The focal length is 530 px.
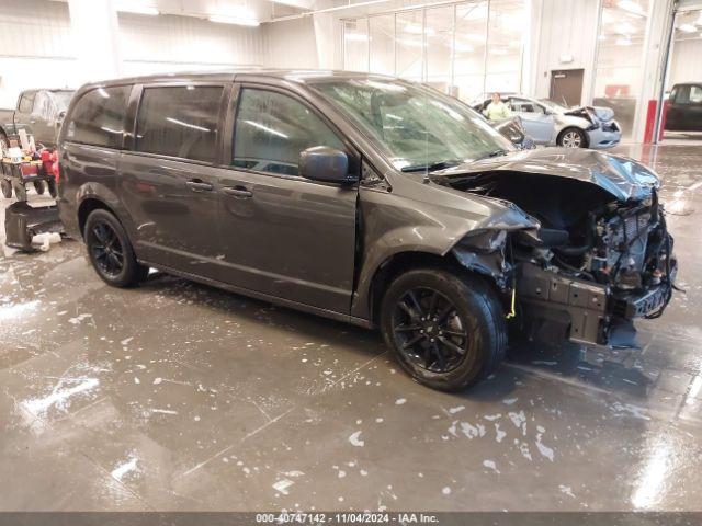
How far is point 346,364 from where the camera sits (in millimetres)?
3172

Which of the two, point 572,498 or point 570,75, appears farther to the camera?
point 570,75

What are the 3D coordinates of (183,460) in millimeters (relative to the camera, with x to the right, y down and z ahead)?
(-754, 892, 2381)

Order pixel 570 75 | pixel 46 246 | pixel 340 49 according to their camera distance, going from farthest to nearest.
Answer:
pixel 340 49 → pixel 570 75 → pixel 46 246

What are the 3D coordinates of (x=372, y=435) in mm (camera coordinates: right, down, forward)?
(102, 825, 2523)

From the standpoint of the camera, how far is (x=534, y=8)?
1620 centimetres

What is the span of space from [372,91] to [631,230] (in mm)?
1763

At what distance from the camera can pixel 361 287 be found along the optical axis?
9.71 ft

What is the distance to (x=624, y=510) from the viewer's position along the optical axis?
2049 mm

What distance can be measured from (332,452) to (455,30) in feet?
63.4

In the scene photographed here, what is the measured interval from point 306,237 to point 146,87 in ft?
6.19

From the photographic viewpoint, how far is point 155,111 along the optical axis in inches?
150

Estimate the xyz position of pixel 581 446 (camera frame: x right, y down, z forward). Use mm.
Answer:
(1057, 841, 2418)

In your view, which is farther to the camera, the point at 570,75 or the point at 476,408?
the point at 570,75

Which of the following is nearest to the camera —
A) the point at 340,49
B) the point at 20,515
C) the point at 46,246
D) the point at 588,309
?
the point at 20,515

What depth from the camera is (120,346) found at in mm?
3486

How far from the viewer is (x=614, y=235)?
2910 millimetres

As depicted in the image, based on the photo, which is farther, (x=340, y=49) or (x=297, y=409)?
(x=340, y=49)

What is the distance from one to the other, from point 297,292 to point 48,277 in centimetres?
298

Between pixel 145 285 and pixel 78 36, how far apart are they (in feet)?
32.9

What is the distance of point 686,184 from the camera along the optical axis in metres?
8.74

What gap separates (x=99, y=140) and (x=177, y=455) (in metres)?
2.87

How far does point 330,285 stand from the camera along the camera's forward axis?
3.10 meters
